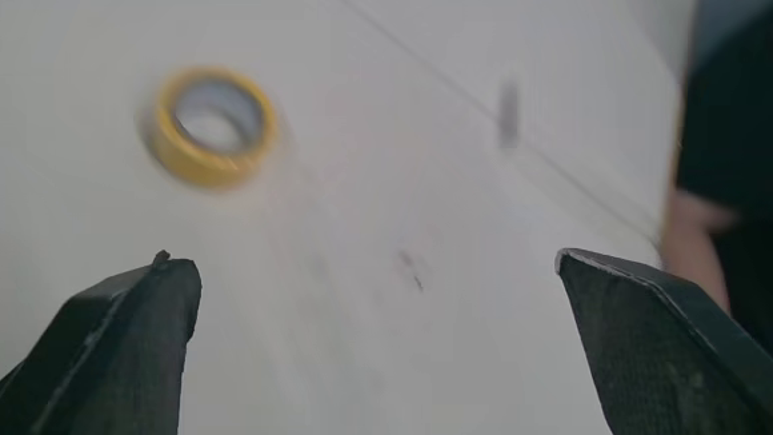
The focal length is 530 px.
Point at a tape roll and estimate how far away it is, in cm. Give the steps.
Pixel: (200, 91)
Endpoints: (156, 108), (271, 146)
Apparent span = sqrt((271 - 156)^2 + (146 - 108)^2) = 121 px
True span ≈ 4.5 cm
Depth = focal length * true span / apparent span = 530 * 4.5 / 121 = 19.7 cm
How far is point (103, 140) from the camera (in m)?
0.20
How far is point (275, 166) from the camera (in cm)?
22.7
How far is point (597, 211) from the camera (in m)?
0.31
